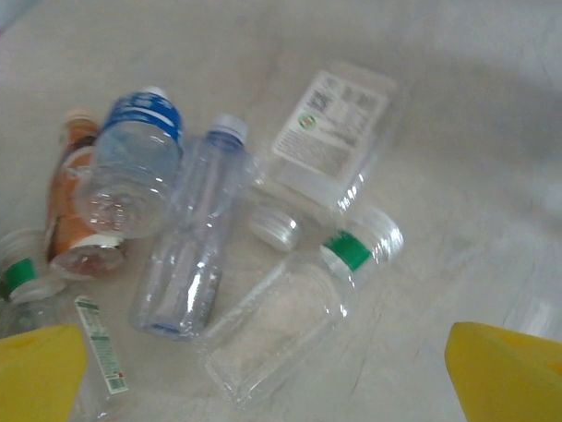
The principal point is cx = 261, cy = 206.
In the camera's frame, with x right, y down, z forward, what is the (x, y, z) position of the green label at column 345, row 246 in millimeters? (58, 27, 249)
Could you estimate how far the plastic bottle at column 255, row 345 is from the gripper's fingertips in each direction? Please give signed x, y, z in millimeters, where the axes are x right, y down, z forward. (-6, 72, 184)
